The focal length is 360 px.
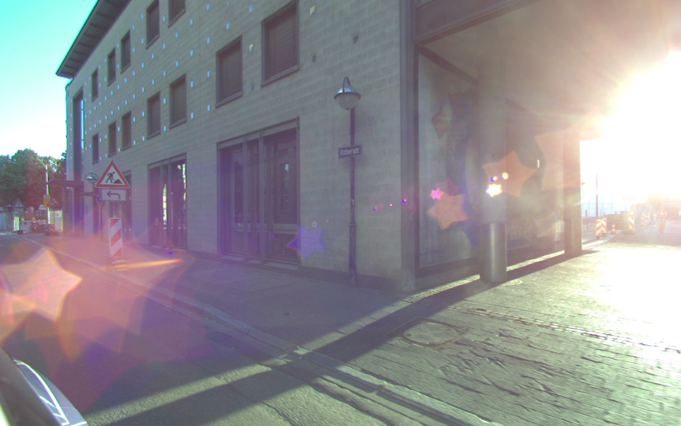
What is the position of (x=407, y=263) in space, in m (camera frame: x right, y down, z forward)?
(1.11, 0.82, 6.07)

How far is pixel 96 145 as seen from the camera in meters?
21.7

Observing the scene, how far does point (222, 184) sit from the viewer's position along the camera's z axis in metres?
10.6

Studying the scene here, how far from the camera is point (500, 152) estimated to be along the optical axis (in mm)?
7010

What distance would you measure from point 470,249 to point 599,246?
11.4m

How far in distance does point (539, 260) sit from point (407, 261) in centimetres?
664

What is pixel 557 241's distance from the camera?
12580 mm

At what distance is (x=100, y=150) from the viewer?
2008cm

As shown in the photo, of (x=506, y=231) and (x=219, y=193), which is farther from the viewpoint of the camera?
(x=219, y=193)

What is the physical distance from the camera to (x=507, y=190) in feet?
23.3

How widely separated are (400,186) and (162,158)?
10.8 metres

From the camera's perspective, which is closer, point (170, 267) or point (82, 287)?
point (82, 287)

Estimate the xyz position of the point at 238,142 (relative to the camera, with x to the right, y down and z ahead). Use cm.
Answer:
(-277, -184, 984)

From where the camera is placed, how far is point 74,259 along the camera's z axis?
1305 centimetres

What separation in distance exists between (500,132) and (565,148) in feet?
22.0

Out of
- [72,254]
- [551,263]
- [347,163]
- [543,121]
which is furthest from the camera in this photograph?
[72,254]

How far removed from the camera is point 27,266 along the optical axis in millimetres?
11236

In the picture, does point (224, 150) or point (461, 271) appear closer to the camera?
point (461, 271)

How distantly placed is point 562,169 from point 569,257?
362cm

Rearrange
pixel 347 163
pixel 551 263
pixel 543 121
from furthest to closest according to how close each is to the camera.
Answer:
pixel 543 121
pixel 551 263
pixel 347 163

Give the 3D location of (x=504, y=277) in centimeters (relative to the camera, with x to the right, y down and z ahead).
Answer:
(316, 121, 706)

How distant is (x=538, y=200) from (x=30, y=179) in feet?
235

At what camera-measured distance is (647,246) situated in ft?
52.1
